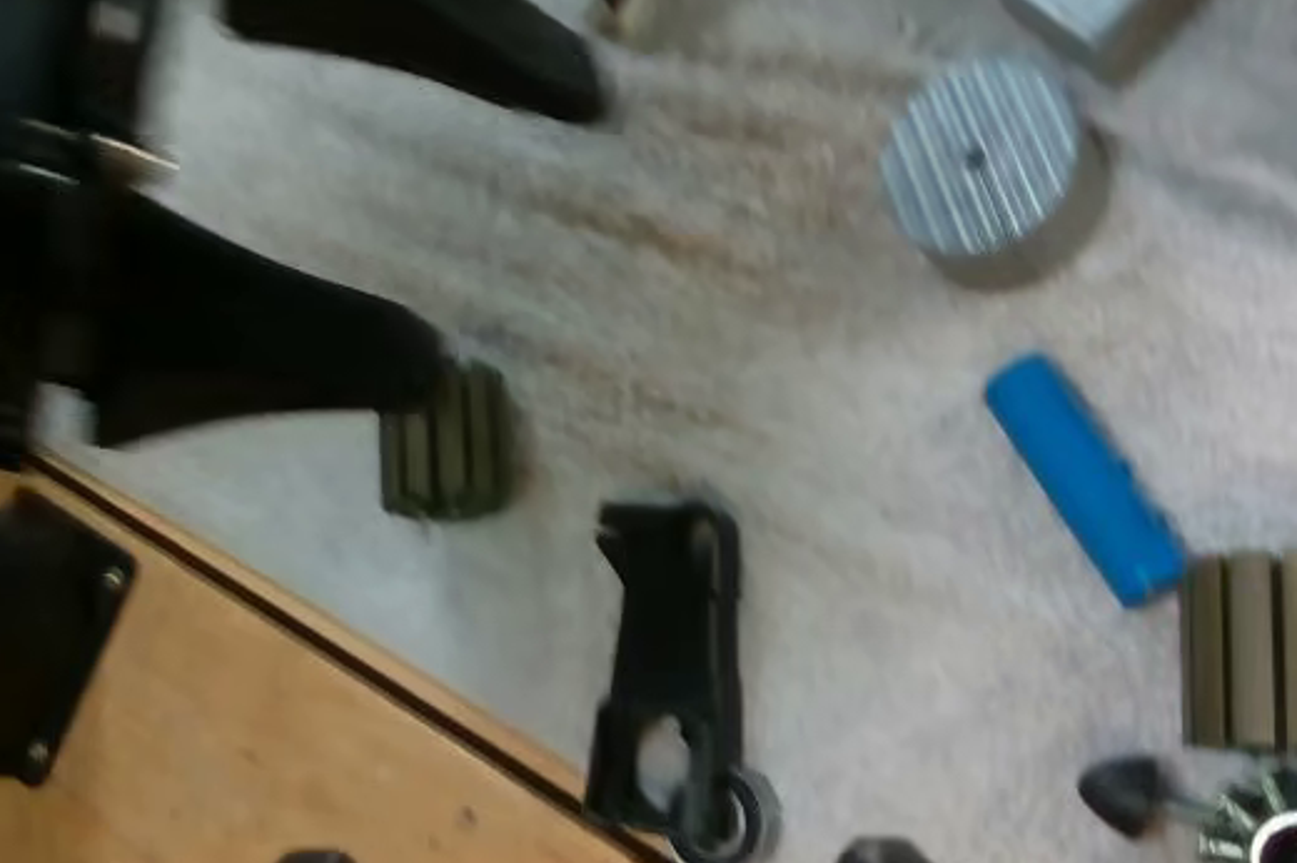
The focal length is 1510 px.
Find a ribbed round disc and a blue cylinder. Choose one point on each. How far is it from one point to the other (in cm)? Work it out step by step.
Ribbed round disc: pixel (988, 163), depth ≈ 37.7 cm
Blue cylinder: pixel (1043, 417), depth ≈ 37.3 cm
Difference in the image plane ≈ 6.4 cm
Depth difference = 37.7 - 37.3 = 0.4 cm
Distance = √(difference in the image plane² + depth difference²) = √(6.4² + 0.4²) = 6.4 cm
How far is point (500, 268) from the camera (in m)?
0.49
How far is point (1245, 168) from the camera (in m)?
0.37
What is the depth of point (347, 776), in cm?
48.8
